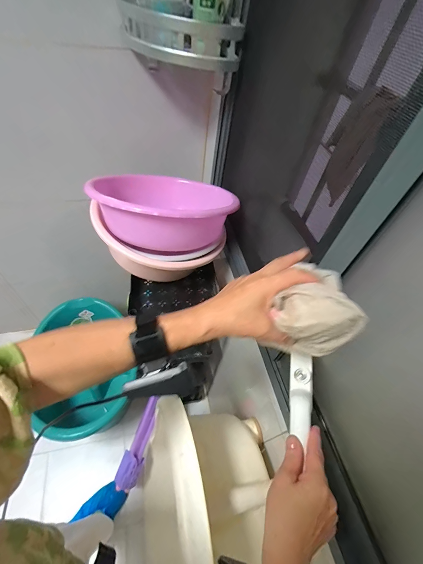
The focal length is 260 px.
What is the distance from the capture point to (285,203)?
84.0cm

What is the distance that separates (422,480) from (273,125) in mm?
838

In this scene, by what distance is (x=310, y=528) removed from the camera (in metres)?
0.265

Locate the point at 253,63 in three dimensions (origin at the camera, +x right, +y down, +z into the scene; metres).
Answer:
(0.089, -0.460, 0.542)

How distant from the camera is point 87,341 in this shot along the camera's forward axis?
256mm

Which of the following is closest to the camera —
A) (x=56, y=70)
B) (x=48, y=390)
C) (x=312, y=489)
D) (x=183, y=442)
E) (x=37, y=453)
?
(x=48, y=390)

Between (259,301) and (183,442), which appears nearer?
(259,301)

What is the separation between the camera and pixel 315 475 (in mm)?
288

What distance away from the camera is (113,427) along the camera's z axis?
3.695 feet

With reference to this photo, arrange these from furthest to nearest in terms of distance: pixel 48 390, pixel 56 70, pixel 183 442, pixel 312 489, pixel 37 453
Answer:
pixel 37 453
pixel 56 70
pixel 183 442
pixel 312 489
pixel 48 390

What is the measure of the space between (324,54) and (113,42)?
47.3cm

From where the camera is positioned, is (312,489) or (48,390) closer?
(48,390)

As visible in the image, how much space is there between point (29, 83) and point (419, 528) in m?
1.147

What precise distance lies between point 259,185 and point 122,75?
0.466 meters

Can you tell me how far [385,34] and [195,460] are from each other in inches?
33.38

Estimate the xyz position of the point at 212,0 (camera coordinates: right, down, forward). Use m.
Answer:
(0.002, -0.498, 0.456)

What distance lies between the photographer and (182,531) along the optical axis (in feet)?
1.130

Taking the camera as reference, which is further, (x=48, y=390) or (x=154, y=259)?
(x=154, y=259)

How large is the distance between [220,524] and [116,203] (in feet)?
1.863

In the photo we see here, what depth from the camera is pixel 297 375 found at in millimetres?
405

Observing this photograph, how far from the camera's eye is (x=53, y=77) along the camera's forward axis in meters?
0.563

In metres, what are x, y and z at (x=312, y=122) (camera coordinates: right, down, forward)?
(0.271, -0.431, 0.694)

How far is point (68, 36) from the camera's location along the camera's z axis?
1.488ft
